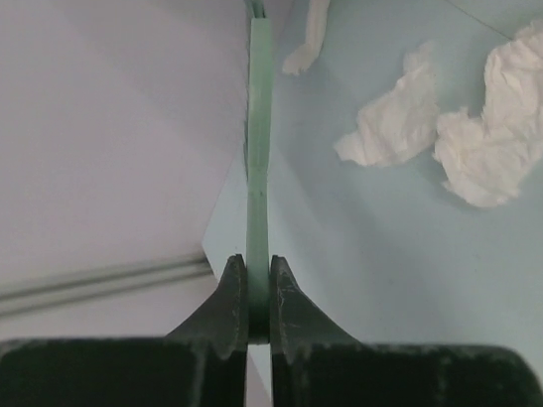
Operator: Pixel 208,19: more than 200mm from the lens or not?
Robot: Yes
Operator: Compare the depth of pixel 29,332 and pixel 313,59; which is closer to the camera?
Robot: pixel 313,59
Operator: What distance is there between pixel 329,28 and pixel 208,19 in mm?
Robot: 101
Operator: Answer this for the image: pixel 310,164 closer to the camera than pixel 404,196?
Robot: No
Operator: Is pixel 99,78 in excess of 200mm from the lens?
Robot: Yes
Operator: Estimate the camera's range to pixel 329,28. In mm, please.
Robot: 317
